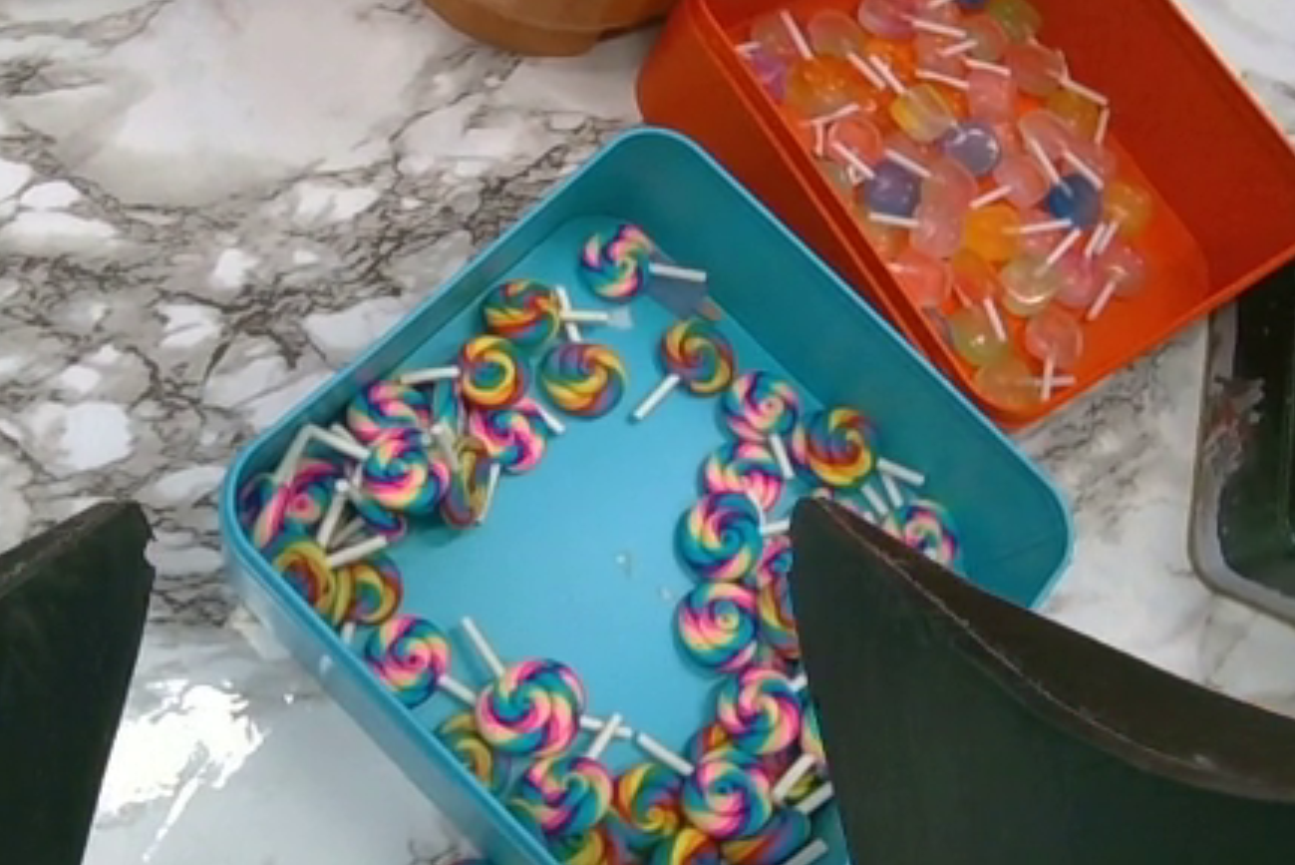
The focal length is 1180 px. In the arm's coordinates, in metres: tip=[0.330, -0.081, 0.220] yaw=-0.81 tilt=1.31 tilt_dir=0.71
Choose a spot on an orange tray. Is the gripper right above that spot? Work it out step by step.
Orange tray: pixel (1239, 205)
Where the gripper would land: (340, 739)
Offset right in the image ≈ 0.325 m
Offset up in the image ≈ 0.200 m
Image right, in the arm's axes = (cos(yaw), sin(yaw)) = (cos(-0.81), sin(-0.81)) = (0.689, -0.724)
Image up, in the arm's axes = (-sin(yaw), cos(yaw)) = (0.724, 0.689)
Move = offset right × image right + offset up × image up = 0.325 × (0.689, -0.724) + 0.200 × (0.724, 0.689) = (0.369, -0.098) m
Goal = tip + move = (0.330, -0.081) + (0.369, -0.098) = (0.699, -0.179) m
Distance to move = √(0.369² + (-0.098)²) = 0.382 m
Lined up (within 0.02 m)? 0.382 ≥ 0.02, so no
